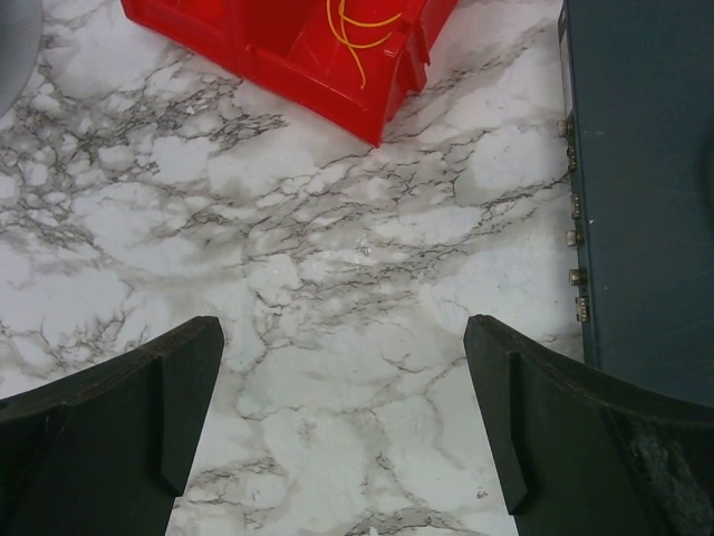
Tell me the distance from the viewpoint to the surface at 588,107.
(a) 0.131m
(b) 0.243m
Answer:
b
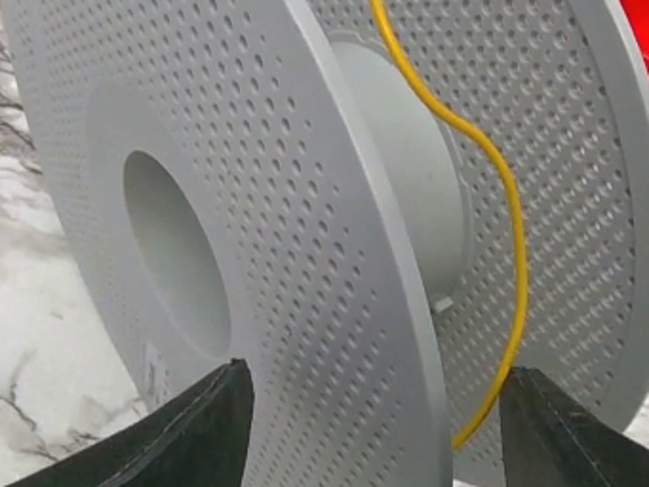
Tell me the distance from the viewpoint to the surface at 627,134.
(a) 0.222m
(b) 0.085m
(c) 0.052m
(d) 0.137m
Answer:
d
